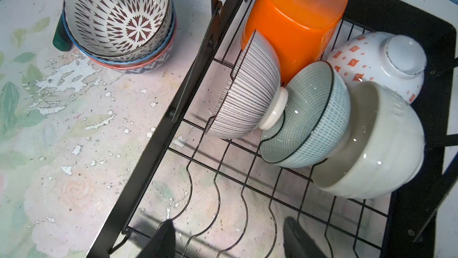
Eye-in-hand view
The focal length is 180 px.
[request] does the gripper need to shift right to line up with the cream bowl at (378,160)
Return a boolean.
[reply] True
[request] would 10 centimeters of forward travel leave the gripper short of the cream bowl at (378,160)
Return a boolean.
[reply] False
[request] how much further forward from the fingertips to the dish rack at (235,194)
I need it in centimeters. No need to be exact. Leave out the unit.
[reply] 11
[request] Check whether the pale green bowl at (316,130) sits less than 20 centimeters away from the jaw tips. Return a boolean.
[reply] True
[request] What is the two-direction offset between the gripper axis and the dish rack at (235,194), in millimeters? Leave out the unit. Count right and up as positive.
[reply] (14, -94)
